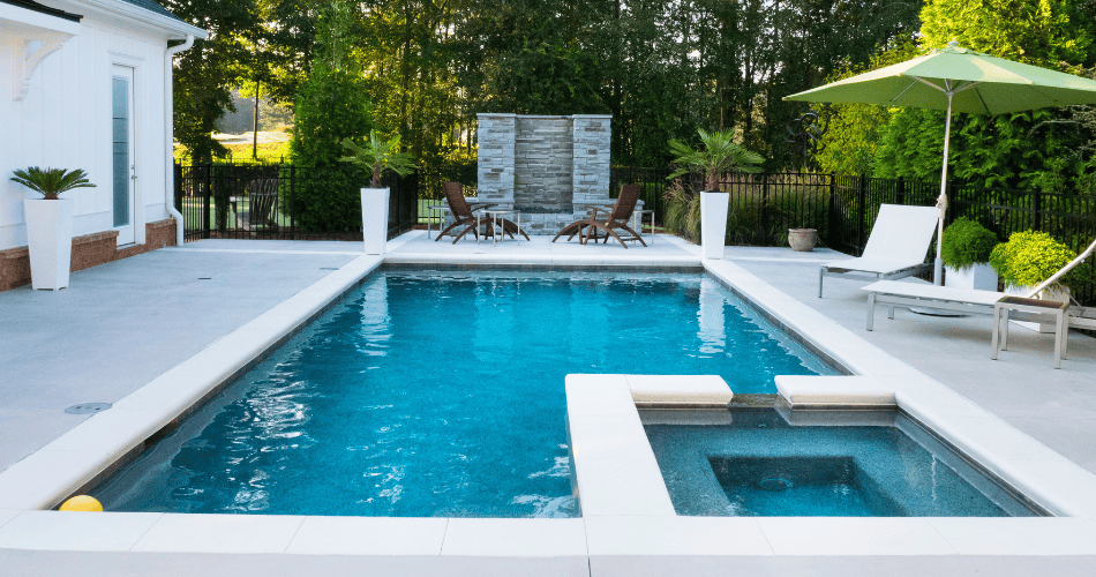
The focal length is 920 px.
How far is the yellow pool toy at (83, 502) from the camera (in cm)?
351.8
